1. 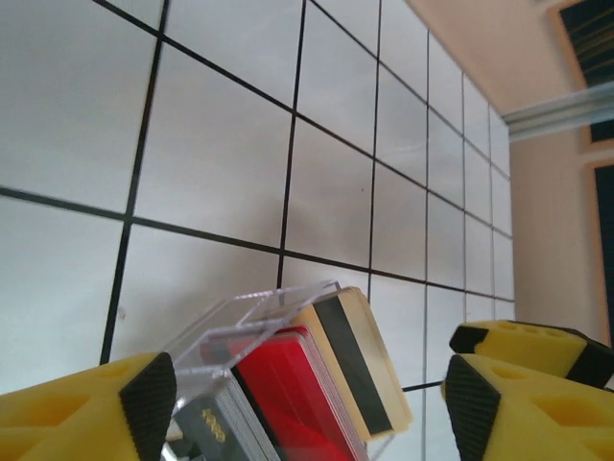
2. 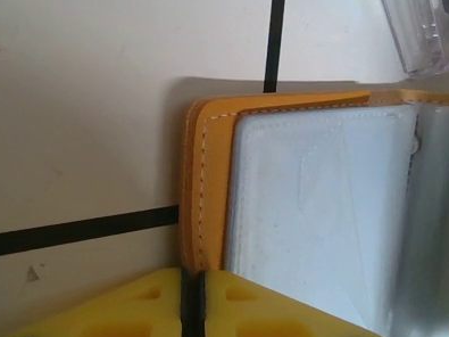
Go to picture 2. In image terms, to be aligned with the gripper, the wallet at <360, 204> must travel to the left.
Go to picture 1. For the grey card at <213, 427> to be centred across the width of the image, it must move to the right.
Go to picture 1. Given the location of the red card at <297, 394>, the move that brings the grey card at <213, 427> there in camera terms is 3.3cm right, 0.2cm up and 2.6cm forward.
